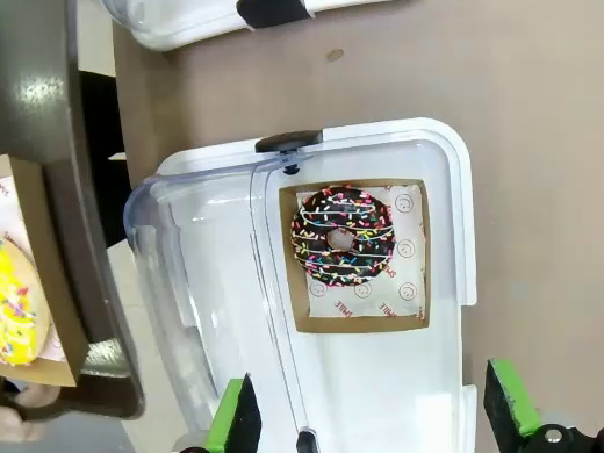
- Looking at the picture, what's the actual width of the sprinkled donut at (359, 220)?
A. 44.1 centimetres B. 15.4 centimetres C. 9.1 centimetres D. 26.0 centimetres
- C
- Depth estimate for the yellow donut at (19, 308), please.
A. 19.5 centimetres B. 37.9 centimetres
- A
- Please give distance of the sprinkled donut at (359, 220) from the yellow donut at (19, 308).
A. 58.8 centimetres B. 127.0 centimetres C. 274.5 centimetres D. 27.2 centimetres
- D
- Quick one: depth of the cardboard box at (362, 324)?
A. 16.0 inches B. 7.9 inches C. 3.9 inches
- A
